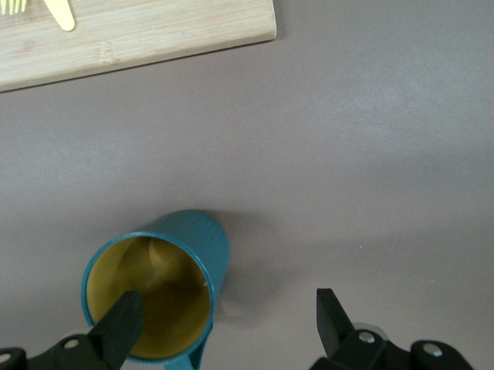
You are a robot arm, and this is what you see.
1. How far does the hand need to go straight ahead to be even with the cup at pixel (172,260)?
Something like 9.9 cm.
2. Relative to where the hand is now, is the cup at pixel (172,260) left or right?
Looks like left.
